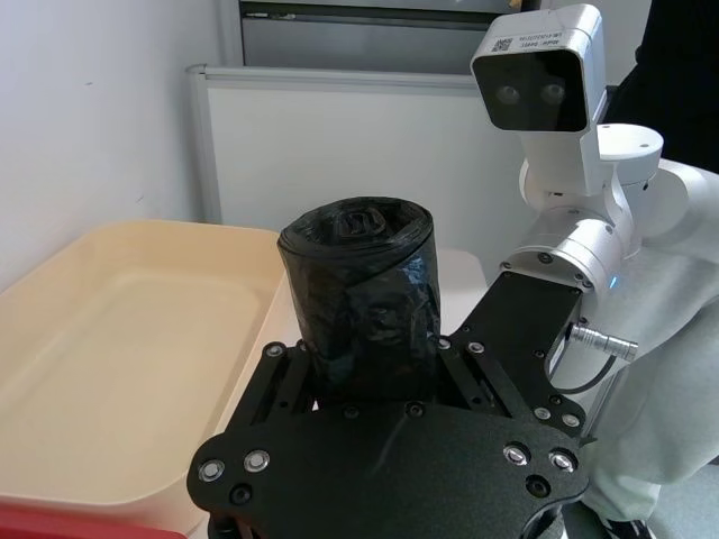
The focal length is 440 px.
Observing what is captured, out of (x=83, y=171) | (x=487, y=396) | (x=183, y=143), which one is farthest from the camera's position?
(x=183, y=143)

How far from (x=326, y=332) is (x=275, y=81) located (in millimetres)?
679

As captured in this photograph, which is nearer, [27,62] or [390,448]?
[390,448]

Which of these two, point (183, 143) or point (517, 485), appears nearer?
point (517, 485)

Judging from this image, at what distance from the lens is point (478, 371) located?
14.7 centimetres

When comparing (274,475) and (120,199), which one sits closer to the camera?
(274,475)

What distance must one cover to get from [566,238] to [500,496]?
0.164 metres

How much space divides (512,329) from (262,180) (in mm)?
683

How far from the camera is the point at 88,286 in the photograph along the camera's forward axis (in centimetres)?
52.8

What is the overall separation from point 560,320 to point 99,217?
56.6 centimetres

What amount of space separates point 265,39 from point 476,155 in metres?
0.452

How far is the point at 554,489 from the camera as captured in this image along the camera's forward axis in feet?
0.333

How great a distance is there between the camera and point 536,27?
0.161m

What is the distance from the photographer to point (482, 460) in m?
0.108

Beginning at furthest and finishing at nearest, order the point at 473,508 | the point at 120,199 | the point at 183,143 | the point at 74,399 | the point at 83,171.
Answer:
the point at 183,143
the point at 120,199
the point at 83,171
the point at 74,399
the point at 473,508

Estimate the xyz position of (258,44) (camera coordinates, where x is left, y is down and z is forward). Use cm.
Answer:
(18.8, -42.9, 83.3)

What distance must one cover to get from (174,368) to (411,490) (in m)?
0.418

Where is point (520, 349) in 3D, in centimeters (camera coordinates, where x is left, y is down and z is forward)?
(-6.9, 3.4, 18.7)

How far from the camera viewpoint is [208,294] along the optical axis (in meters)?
0.585

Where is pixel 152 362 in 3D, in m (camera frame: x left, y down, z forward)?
(0.218, 0.097, 0.466)

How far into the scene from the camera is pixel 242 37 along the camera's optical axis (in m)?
0.830

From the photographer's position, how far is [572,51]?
0.149 meters

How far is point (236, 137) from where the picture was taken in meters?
0.766
